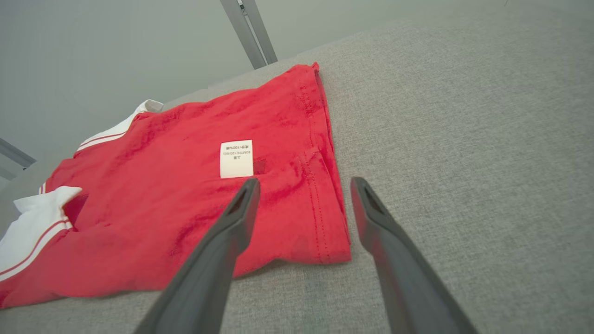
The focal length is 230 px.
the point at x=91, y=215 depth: 231 mm
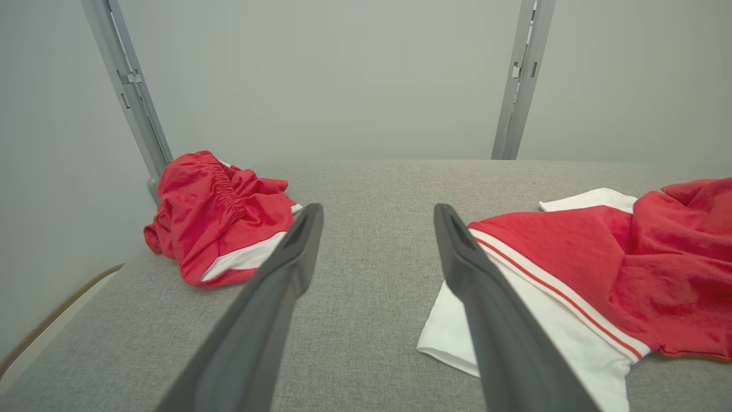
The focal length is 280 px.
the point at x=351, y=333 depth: 216 mm
